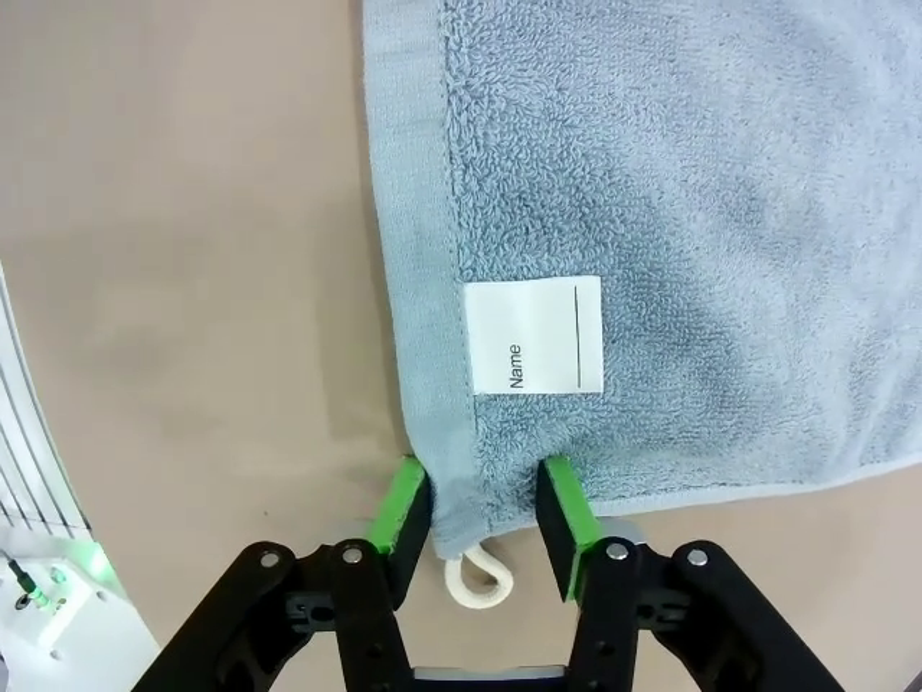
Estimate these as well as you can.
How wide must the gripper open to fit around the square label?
35 mm

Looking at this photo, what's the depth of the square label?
134 mm

